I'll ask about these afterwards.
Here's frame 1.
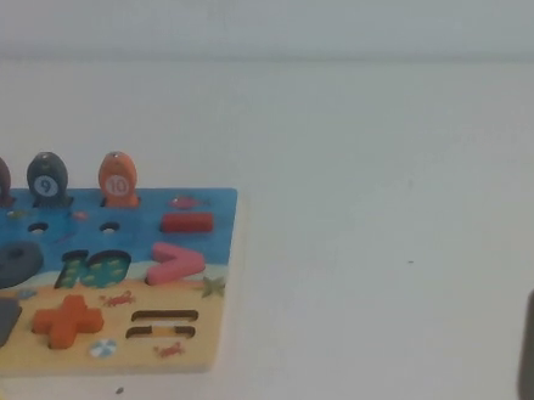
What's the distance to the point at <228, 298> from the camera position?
415 millimeters.

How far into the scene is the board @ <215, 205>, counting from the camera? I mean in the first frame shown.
498 millimeters.

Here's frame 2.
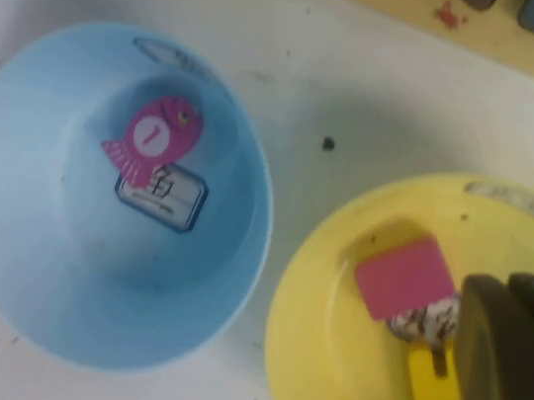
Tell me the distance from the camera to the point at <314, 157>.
241 millimeters.

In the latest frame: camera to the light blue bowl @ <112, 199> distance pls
259 millimeters.

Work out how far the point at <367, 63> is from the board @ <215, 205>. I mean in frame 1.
324 millimeters.

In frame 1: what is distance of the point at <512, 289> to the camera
411 millimeters.

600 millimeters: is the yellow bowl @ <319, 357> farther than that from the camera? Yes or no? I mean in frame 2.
No.

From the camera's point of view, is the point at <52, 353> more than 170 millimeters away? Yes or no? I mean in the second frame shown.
Yes.

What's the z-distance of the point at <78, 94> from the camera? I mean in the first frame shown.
702 millimeters.

